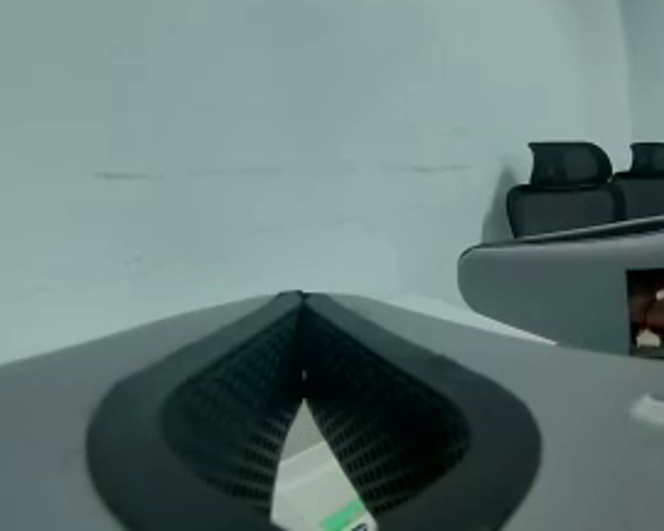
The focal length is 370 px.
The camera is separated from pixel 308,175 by 28.2 inches.
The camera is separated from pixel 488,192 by 48.6 inches.
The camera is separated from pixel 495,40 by 43.6 inches.
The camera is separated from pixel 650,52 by 65.3 inches.
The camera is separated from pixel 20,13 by 12.6 inches.
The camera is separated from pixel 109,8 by 15.5 inches.
